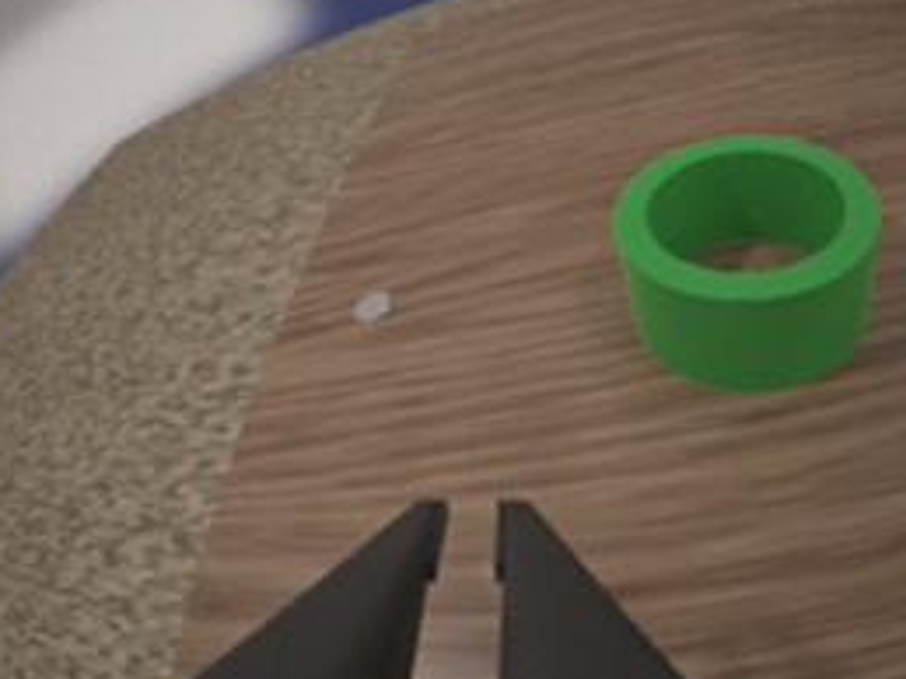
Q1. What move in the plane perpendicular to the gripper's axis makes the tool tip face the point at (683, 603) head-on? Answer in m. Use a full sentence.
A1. The horizontal and vertical correction to target the point at (683, 603) is 0.060 m right and 0.055 m down.

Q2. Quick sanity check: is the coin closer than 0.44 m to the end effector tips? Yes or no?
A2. Yes.

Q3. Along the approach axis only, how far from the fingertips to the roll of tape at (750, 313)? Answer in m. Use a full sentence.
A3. Along where the gripper points, the separation between its tips and the roll of tape is 0.069 m.

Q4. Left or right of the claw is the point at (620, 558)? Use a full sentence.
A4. For alignment with the point at (620, 558), the direction of travel is right.

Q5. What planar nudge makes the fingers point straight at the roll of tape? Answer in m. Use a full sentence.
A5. To line the gripper up with the roll of tape, it should move 0.083 m right and 0.026 m up.

